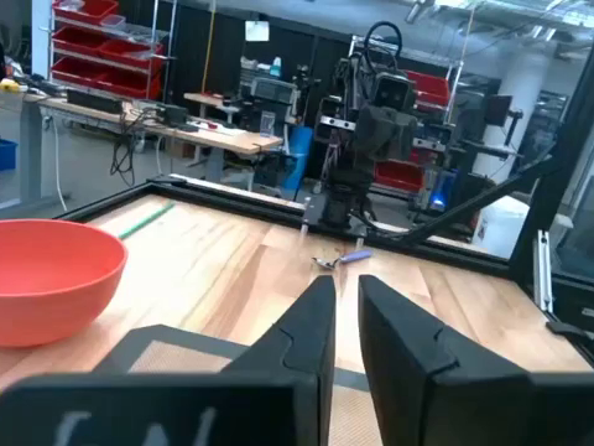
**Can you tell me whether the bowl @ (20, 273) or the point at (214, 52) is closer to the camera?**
bowl @ (20, 273)

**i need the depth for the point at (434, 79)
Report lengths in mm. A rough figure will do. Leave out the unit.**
4278

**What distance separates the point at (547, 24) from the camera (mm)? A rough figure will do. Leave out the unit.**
4237

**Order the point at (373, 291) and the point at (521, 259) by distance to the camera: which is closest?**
point at (373, 291)

